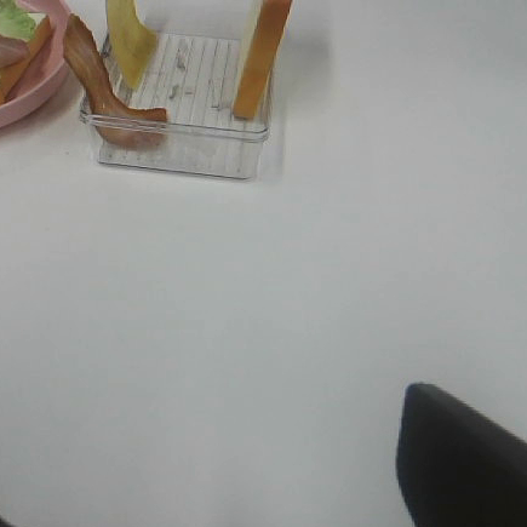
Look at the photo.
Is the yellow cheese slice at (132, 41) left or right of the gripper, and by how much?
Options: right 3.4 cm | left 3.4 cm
left 3.4 cm
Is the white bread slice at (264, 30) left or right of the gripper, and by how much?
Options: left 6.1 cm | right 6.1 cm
right 6.1 cm
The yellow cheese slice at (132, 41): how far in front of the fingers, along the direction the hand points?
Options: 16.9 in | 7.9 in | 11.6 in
16.9 in
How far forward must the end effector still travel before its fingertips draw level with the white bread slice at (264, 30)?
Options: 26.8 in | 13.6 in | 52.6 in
13.6 in
